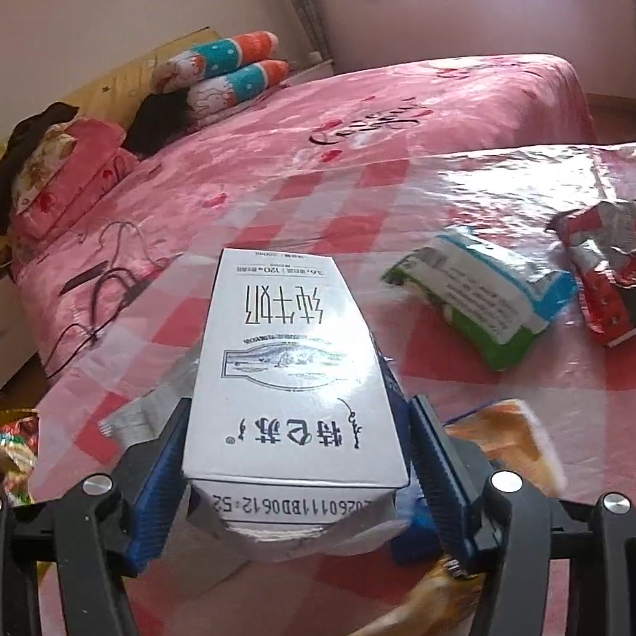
Q: Counting pixel columns from the left edge, does the crumpled red wrapper at (622, 277) sit in a higher-numbered column than the orange-yellow wrapper at (506, 439)?
A: yes
Q: Scanning the photo from right to left, which object comes up first: the crumpled red wrapper at (622, 277) or the orange-yellow wrapper at (506, 439)?
A: the crumpled red wrapper
Q: To centre the green-and-white bag at (486, 297) in the next shot, should the wrist yaw right or left?
A: right
